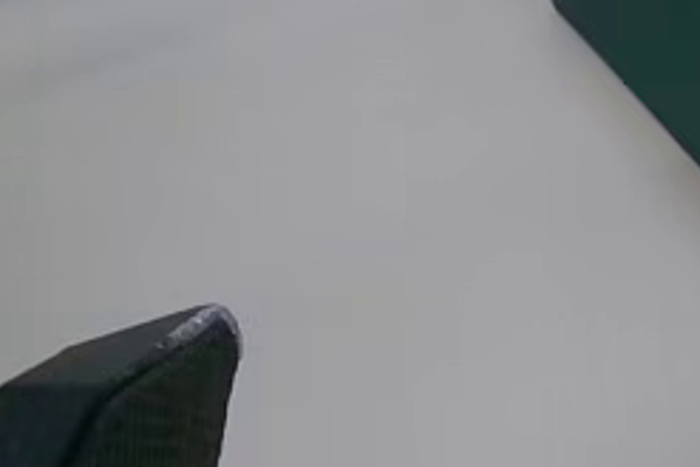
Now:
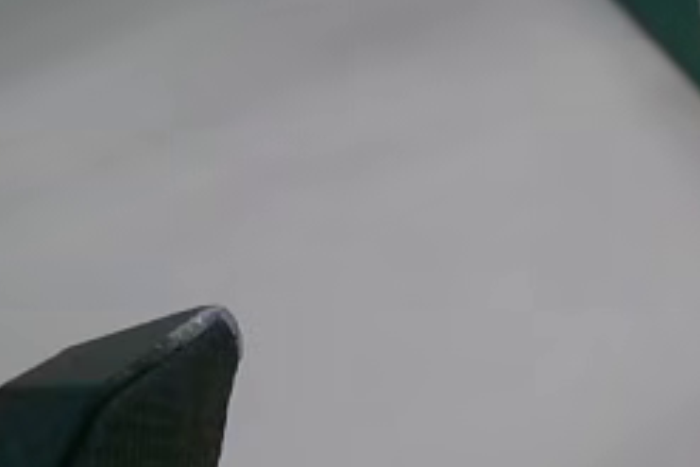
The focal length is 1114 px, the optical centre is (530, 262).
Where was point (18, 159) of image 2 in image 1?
[36, 202]
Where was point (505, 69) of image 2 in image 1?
[519, 141]
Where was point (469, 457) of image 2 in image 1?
out of view
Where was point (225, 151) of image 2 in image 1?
[243, 205]
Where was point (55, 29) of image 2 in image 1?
[77, 78]
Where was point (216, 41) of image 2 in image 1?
[237, 98]
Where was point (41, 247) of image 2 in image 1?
[56, 289]
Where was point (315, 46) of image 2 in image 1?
[335, 109]
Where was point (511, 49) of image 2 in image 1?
[525, 123]
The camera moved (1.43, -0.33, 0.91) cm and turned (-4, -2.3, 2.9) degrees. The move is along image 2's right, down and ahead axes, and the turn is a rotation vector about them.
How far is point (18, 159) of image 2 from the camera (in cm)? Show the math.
Match in image 1: (36, 202)
Lens distortion: small
With the camera's turn undone = (36, 202) rotated by (4, 2.3, -2.9) degrees = (82, 149)
Parallax in x = 82 - 18 = 64 px
Pixels from centre = 82 - 530 = -448 px
Depth = (focal length * move right - pixels from centre * move ahead) / parallax = (1114 * 1.43 - (-448) * 0.91) / 64 = (1593.02 - (-407.68)) / 64 = 2000.7 / 64 = 31.3 cm
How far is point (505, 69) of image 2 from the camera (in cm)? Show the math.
Match in image 1: (519, 141)
Lens distortion: small
With the camera's turn undone = (519, 141) rotated by (4, 2.3, -2.9) degrees = (556, 61)
Parallax in x = 556 - 505 = 51 px
Pixels from centre = 556 - 530 = 26 px
Depth = (focal length * move right - pixels from centre * move ahead) / parallax = (1114 * 1.43 - 26 * 0.91) / 51 = (1593.02 - 23.66) / 51 = 1569.36 / 51 = 30.8 cm
